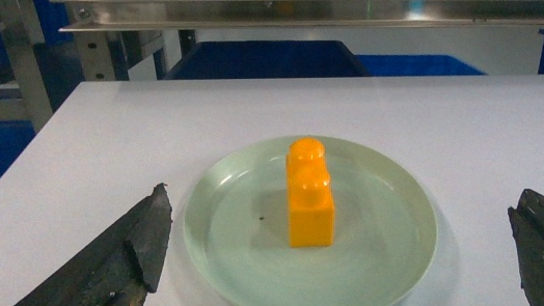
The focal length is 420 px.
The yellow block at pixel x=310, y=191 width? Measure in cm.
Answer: 2.9 cm
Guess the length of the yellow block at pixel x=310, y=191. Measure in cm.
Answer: 7.7 cm
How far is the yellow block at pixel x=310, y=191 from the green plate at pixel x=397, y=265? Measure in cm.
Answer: 7.7 cm
